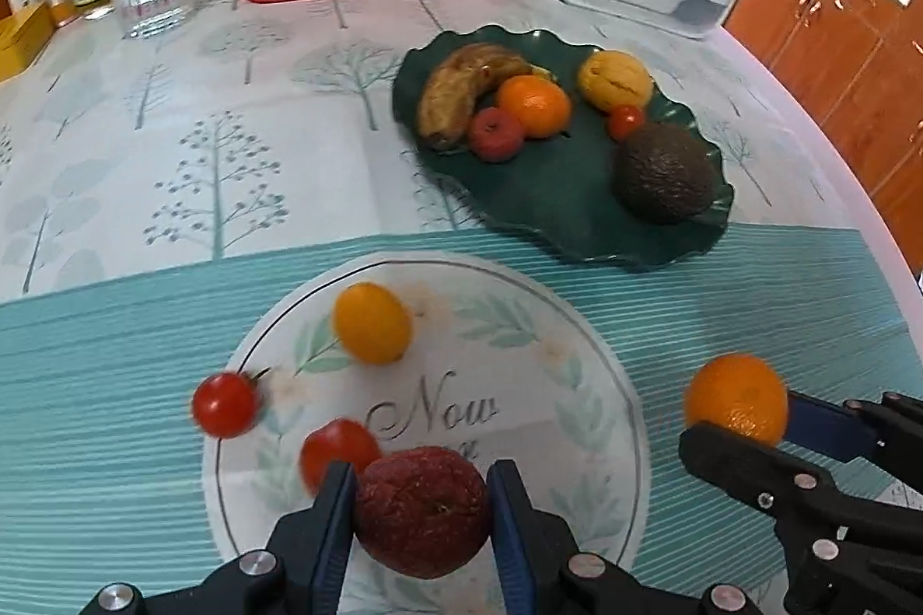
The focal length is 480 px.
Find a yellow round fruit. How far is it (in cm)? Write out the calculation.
Location: (371, 323)
Edge pixels: (347, 288), (395, 360)
Span in the image = √((395 - 347)² + (360 - 288)²) = 87 px
Physical span ≈ 3.7 cm
Distance from the camera = focal length × physical span / span in the image = 480 × 3.7 / 87 = 20.4 cm
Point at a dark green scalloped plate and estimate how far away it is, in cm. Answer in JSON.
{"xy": [553, 190], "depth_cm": 26.6}
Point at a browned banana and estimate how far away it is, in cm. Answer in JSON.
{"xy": [479, 68], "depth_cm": 26.3}
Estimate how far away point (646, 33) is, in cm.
41.6
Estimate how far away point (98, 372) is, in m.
0.20
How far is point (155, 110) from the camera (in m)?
0.28
